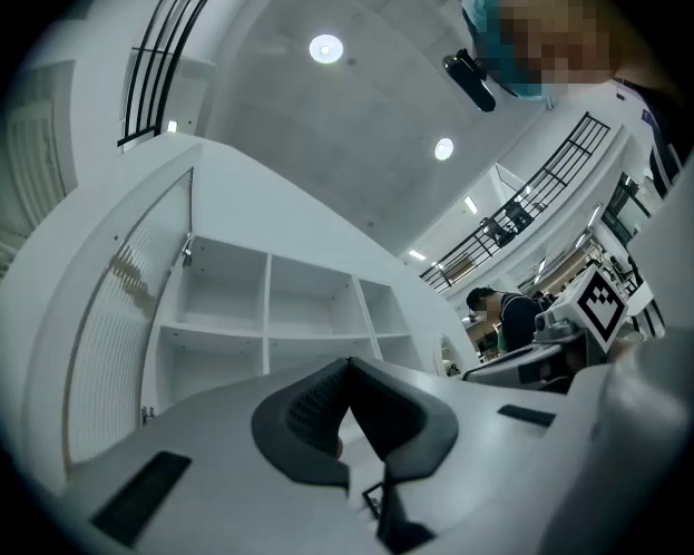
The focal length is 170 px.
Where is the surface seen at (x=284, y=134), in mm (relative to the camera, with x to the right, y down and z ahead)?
(-1441, -3298, 3045)

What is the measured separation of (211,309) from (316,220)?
1250 millimetres

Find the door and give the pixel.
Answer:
[120,318]

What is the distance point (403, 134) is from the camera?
339.3 centimetres

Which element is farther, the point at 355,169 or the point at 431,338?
the point at 355,169

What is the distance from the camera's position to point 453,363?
1439mm

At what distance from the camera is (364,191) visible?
467.6 centimetres

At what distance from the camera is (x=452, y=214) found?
5136mm

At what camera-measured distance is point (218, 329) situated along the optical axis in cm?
36.9

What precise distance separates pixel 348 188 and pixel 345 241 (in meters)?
3.612

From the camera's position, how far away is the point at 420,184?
4.510 metres

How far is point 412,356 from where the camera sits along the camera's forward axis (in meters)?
0.784

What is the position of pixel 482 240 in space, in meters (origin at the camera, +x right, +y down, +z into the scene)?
(3.820, -1.050, 3.915)

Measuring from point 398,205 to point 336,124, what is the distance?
3.147 meters

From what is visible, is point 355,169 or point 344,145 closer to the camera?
point 344,145

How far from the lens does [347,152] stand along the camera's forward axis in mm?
3697

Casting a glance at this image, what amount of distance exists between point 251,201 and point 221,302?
92.2cm

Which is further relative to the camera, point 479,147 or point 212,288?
point 479,147

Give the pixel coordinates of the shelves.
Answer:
(272, 318)
